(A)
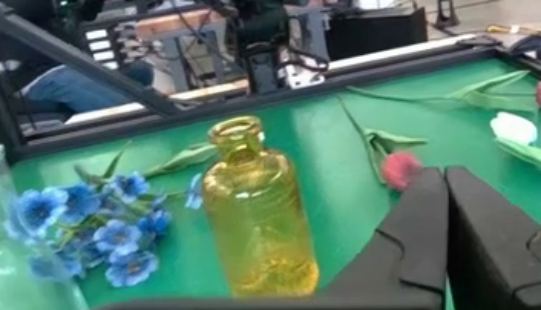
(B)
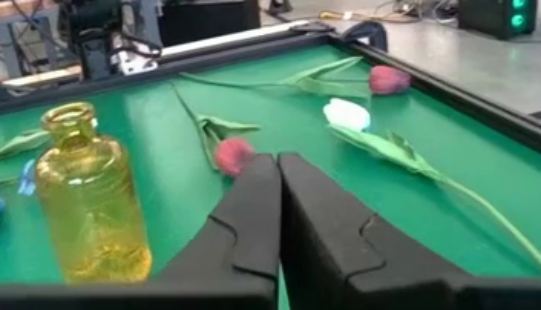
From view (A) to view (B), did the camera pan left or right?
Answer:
right
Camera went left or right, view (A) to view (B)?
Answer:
right
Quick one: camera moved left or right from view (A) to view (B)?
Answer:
right
